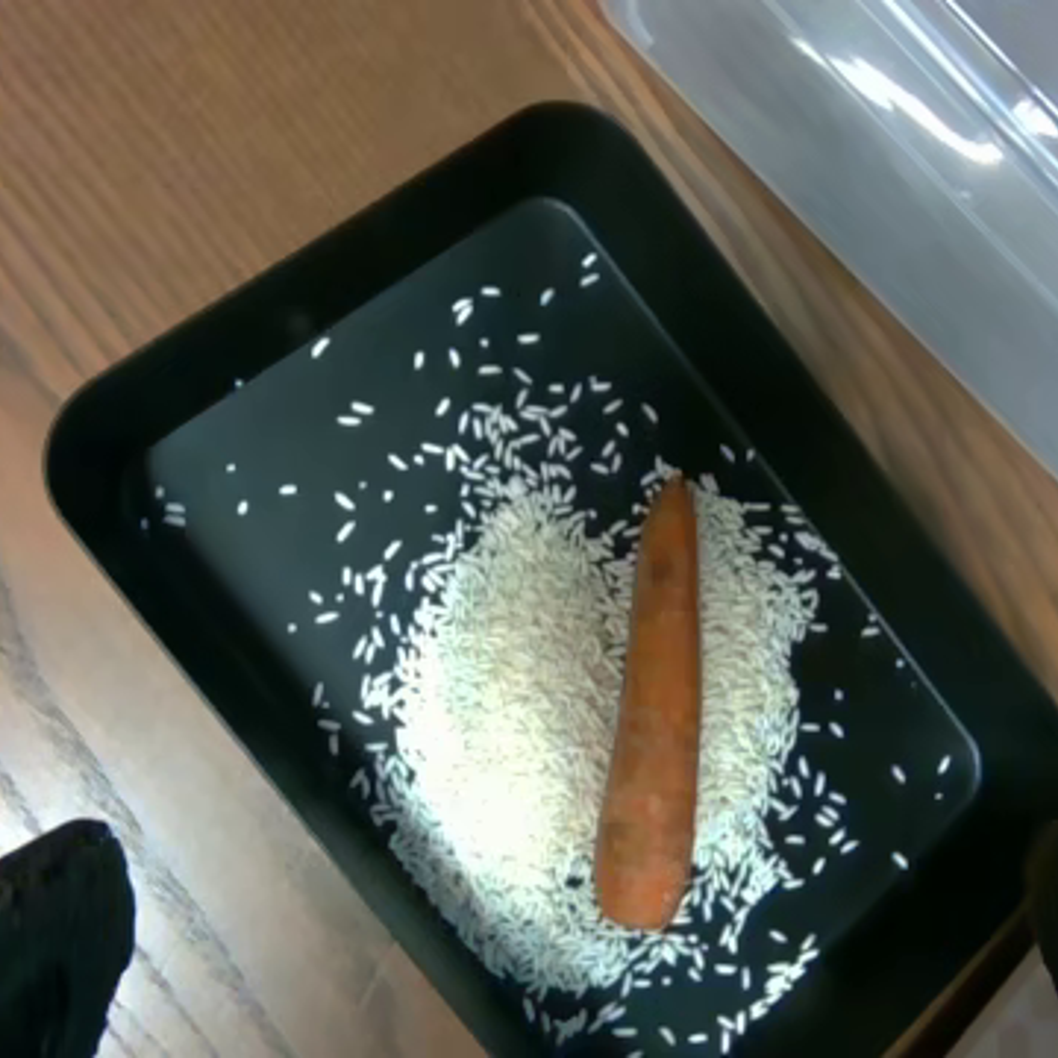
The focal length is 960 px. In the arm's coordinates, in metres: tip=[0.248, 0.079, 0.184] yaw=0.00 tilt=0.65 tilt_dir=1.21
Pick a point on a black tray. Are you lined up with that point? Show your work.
Black tray: pixel (551, 192)
Spot straight below the gripper: (404, 736)
Gap right in the image ≈ 0.040 m
Gap up in the image ≈ 0.170 m
Image right, in the arm's axes = (cos(yaw), sin(yaw)) = (cos(0.00), sin(0.00)) = (1.000, 0.000)
Image up, in the arm's axes = (-sin(yaw), cos(yaw)) = (0.000, 1.000)
Move = gap right × image right + gap up × image up = 0.040 × (1.000, 0.000) + 0.170 × (0.000, 1.000) = (0.040, 0.170) m
New position = tip + move = (0.248, 0.079) + (0.040, 0.170) = (0.288, 0.249) m
Length of the move = √(0.040² + 0.170²) = 0.175 m
Lined up (within 0.02 m)? 0.175 ≥ 0.02, so no
